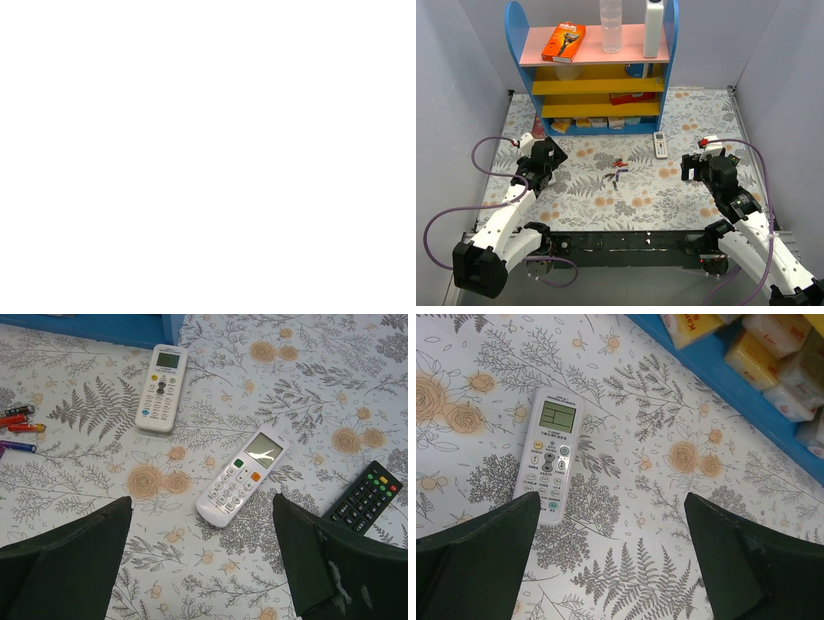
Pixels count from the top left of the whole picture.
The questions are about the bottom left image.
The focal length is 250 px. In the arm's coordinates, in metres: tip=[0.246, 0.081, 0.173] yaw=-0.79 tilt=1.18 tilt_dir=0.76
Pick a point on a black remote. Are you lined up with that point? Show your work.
Black remote: at (364, 499)
Going straight down, the gripper lands at: (198, 526)
Error right in the image ≈ 0.204 m
Error up in the image ≈ 0.031 m
Image right, in the arm's axes = (cos(yaw), sin(yaw)) = (cos(-0.79), sin(-0.79)) = (0.704, -0.710)
Image up, in the arm's axes = (-sin(yaw), cos(yaw)) = (0.710, 0.704)
Move = error right × image right + error up × image up = 0.204 × (0.704, -0.710) + 0.031 × (0.710, 0.704) = (0.166, -0.123) m
New position = tip + move = (0.246, 0.081) + (0.166, -0.123) = (0.412, -0.042) m
Length of the move = √(0.166² + (-0.123)²) = 0.207 m
Lined up (within 0.02 m)? 0.207 ≥ 0.02, so no
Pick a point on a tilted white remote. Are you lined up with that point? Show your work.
Tilted white remote: at (241, 478)
Going straight down, the gripper lands at: (198, 526)
Error right in the image ≈ 0.051 m
Error up in the image ≈ 0.054 m
Image right, in the arm's axes = (cos(yaw), sin(yaw)) = (cos(-0.79), sin(-0.79)) = (0.704, -0.710)
Image up, in the arm's axes = (-sin(yaw), cos(yaw)) = (0.710, 0.704)
Move = error right × image right + error up × image up = 0.051 × (0.704, -0.710) + 0.054 × (0.710, 0.704) = (0.074, 0.002) m
New position = tip + move = (0.246, 0.081) + (0.074, 0.002) = (0.320, 0.083) m
Length of the move = √(0.074² + 0.002²) = 0.074 m
Lined up (within 0.02 m)? 0.074 ≥ 0.02, so no
